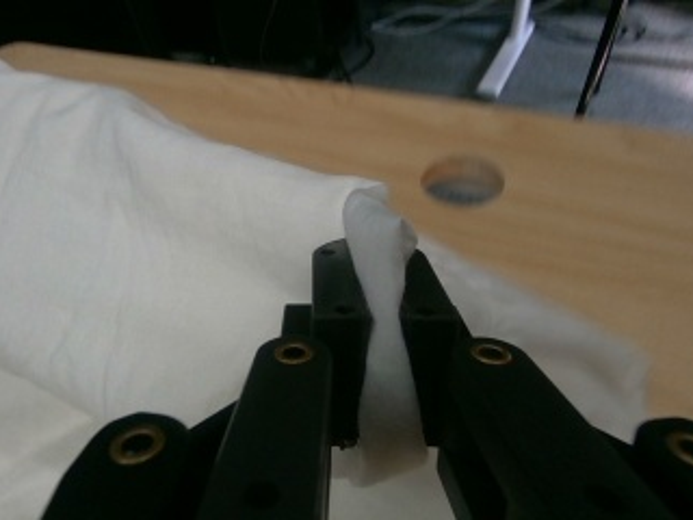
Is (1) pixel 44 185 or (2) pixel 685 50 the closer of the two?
(1) pixel 44 185

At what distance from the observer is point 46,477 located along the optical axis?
0.547 ft

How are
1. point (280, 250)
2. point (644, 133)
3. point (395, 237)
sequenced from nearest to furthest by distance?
point (395, 237), point (280, 250), point (644, 133)

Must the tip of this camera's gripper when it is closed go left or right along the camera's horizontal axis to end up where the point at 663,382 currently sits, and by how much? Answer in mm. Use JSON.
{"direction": "right", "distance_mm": 112}

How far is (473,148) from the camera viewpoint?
270 millimetres

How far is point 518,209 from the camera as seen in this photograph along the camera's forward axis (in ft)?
0.775

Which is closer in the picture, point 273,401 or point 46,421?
point 273,401

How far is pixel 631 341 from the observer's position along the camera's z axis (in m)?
0.187

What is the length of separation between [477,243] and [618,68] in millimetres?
1442

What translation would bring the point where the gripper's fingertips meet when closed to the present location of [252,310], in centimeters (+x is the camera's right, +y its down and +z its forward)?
(-3.2, 1.0, 3.7)

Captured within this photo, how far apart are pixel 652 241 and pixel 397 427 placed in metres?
0.188

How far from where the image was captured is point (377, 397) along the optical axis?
8.2 cm

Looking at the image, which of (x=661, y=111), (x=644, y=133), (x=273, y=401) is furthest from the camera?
(x=661, y=111)

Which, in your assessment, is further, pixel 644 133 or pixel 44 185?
pixel 644 133

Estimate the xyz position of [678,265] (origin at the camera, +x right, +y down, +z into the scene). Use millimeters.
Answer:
(140, 2, 207)

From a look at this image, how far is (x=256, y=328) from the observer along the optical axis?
0.146m

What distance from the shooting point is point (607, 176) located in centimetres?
24.4

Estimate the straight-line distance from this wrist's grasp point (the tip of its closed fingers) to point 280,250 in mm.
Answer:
42

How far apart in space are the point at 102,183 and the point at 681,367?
0.226 m

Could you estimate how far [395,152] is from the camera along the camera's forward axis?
0.900ft

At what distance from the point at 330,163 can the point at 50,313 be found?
165 millimetres

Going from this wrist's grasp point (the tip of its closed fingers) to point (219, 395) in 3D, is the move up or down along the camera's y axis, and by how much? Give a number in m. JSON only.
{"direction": "down", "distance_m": 0.035}

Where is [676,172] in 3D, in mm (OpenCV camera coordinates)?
(163, -43, 242)

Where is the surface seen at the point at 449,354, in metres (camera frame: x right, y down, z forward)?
(0.017, 0.016, 0.079)

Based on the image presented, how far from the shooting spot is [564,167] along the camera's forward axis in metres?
0.251

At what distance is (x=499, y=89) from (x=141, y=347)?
1.395 metres

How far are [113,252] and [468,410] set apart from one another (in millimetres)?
147
